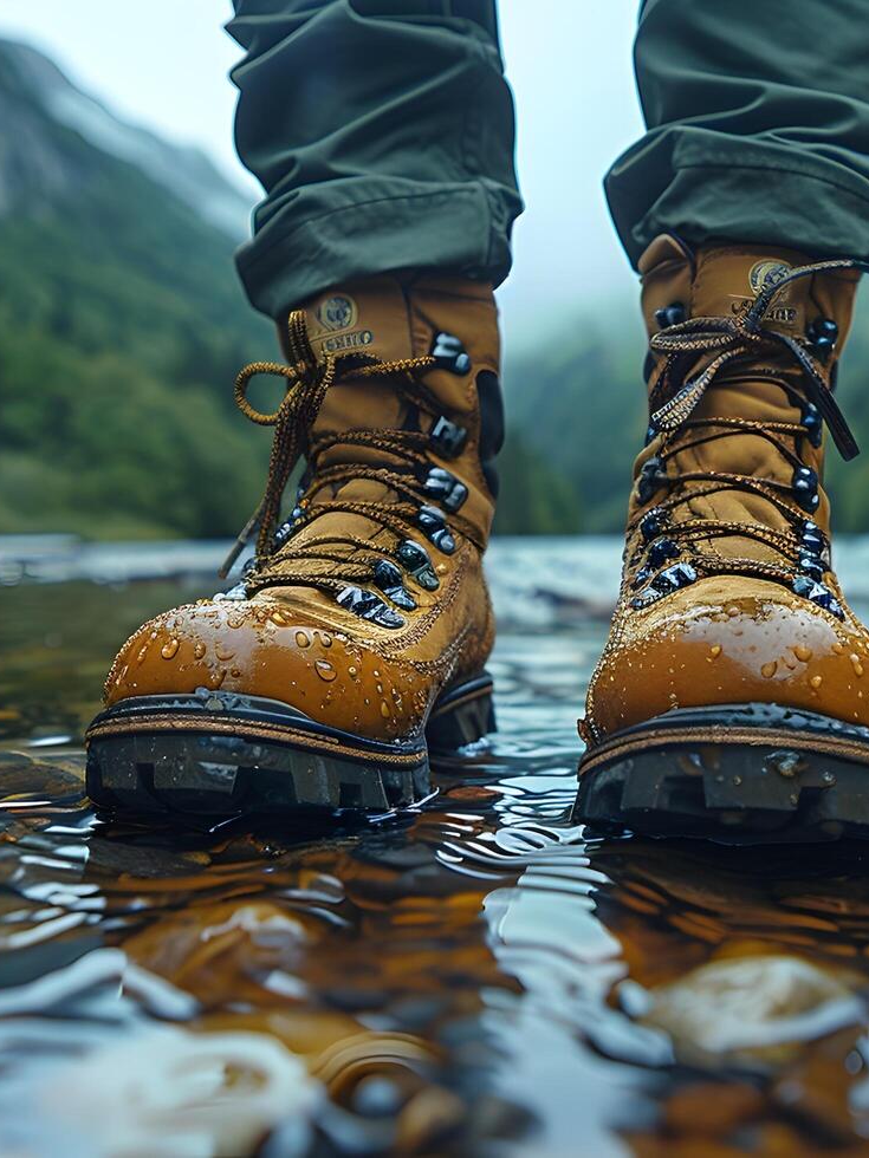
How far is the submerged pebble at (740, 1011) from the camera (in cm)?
27.9
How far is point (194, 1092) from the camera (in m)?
0.25
